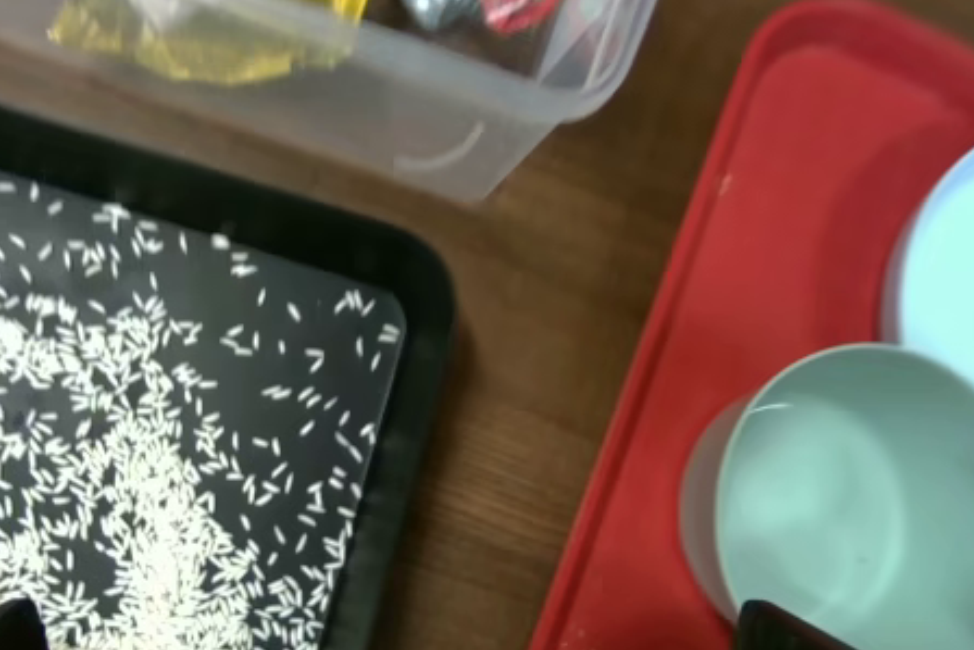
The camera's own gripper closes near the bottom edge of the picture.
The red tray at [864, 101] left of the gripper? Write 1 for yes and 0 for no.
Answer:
0
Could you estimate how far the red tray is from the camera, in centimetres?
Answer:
29.9
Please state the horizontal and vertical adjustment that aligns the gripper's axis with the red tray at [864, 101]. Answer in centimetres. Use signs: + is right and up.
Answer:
[20.1, 5.1]
